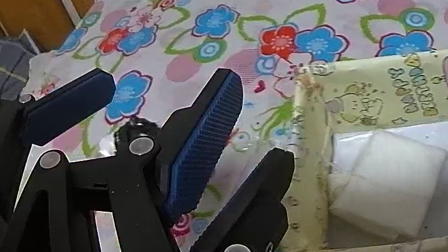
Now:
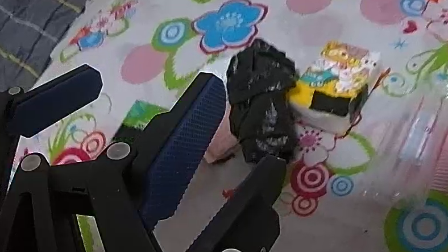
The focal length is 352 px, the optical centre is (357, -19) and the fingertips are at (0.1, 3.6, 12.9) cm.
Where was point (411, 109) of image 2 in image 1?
[251, 163]
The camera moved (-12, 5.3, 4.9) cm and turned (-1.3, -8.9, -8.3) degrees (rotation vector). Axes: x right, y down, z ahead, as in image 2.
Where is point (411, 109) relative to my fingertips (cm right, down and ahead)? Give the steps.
Match in image 1: (251, 163)
Lens distortion: too large to triangulate
Depth ~ 24.8 cm
Right of the camera ~ 4.0 cm
Down from the camera ~ 9.6 cm
From the fingertips = (right, down, depth) - fingertips = (4.0, 9.6, 24.8) - (0.1, 3.6, 12.9) = (3.9, 6.0, 11.9) cm
Between the fingers? no
